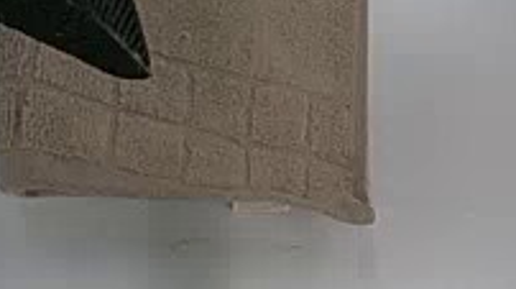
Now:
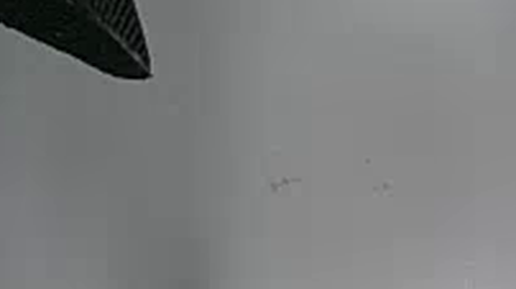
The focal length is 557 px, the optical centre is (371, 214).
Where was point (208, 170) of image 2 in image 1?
[100, 229]
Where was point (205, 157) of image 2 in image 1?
[98, 216]
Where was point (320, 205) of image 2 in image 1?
[221, 267]
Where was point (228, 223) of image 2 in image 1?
[118, 285]
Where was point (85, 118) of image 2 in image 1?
out of view
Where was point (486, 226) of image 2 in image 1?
out of view
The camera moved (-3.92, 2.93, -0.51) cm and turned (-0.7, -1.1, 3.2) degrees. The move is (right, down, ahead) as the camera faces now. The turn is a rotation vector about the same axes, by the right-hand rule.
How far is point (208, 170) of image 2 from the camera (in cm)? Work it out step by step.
Same point in image 1: (100, 229)
Lens distortion: small
With the camera's turn undone = (100, 229) rotated by (0.7, 1.1, -3.2) degrees = (114, 237)
Parallax in x = 114 - 208 = -94 px
Pixels from centre = 114 - 371 = -257 px
Depth = (focal length * move right - pixels from centre * move ahead) / parallax = (557 * (-3.92) - (-257) * (-0.51)) / (-94) = (-2183.44 - 131.07) / (-94) = -2314.51 / (-94) = 24.6 cm
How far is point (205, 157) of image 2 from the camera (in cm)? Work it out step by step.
Same point in image 1: (98, 216)
Lens distortion: small
With the camera's turn undone = (98, 216) rotated by (0.7, 1.1, -3.2) degrees = (112, 224)
Parallax in x = 112 - 205 = -93 px
Pixels from centre = 112 - 371 = -259 px
Depth = (focal length * move right - pixels from centre * move ahead) / parallax = (557 * (-3.92) - (-259) * (-0.51)) / (-93) = (-2183.44 - 132.09) / (-93) = -2315.53 / (-93) = 24.9 cm
